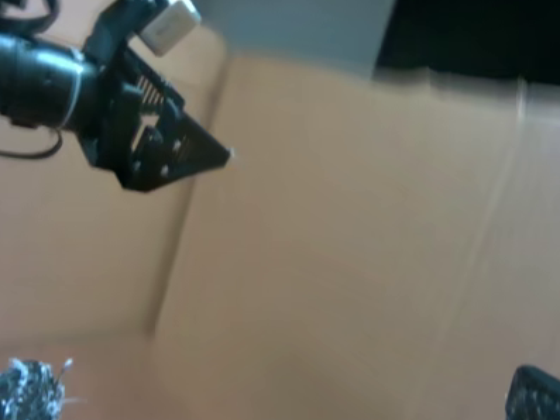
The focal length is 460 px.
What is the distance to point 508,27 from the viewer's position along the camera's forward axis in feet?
6.524

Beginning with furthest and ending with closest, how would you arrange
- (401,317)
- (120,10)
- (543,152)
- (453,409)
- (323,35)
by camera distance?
(323,35), (401,317), (453,409), (543,152), (120,10)

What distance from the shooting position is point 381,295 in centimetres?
75.7

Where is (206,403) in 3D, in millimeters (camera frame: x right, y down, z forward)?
(-163, 433, 1013)

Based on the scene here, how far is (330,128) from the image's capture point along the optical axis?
864mm

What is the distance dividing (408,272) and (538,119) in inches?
11.43

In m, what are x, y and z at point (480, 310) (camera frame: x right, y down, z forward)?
(0.288, 0.145, 0.647)

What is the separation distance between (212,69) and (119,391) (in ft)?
2.478

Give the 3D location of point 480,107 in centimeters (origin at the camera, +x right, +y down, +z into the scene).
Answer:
(29.8, -15.2, 67.7)

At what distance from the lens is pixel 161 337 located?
118.3cm

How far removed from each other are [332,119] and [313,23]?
199.4cm

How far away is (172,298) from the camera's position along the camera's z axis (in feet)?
3.821

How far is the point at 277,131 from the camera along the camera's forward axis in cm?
96.2

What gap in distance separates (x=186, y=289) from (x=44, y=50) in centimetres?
88.8

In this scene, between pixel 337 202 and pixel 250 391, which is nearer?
pixel 337 202

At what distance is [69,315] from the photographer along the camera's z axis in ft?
3.622

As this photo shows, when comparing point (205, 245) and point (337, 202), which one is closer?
point (337, 202)

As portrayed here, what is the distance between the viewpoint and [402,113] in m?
0.763

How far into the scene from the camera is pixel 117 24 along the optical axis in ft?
1.024

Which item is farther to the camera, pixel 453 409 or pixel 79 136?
pixel 453 409

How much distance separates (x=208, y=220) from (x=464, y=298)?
625 mm

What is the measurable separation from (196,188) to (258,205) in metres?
0.231

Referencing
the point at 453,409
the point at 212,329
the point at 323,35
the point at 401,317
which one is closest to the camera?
the point at 453,409
